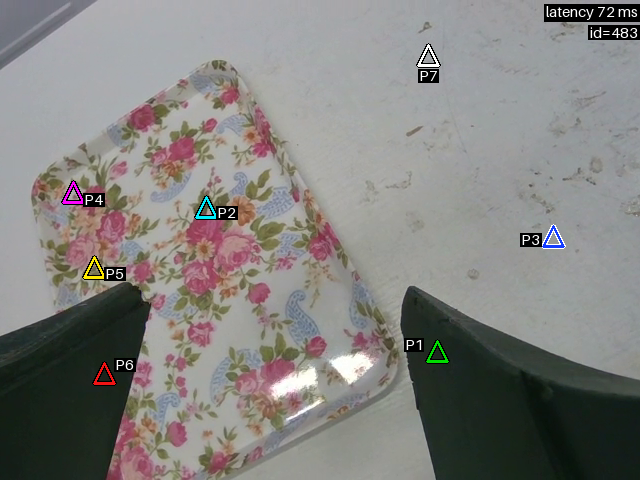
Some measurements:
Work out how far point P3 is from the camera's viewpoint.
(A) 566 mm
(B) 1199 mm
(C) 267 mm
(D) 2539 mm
C
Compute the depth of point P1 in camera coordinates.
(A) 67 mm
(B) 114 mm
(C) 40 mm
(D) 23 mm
B
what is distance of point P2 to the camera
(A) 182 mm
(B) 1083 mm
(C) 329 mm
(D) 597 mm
C
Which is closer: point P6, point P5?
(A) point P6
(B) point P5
A
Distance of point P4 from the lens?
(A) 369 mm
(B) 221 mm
A
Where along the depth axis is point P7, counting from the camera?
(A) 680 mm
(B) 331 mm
B
